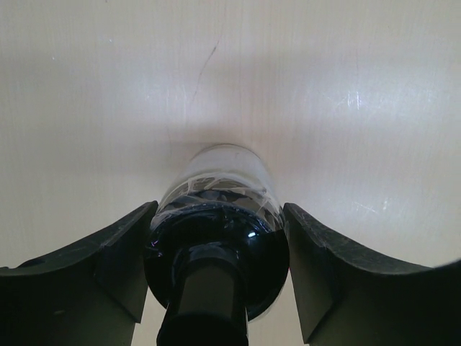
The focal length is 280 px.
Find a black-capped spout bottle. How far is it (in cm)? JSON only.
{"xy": [217, 256], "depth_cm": 9.1}
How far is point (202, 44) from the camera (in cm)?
18.6
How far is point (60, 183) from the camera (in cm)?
21.4
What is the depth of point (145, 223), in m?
0.123
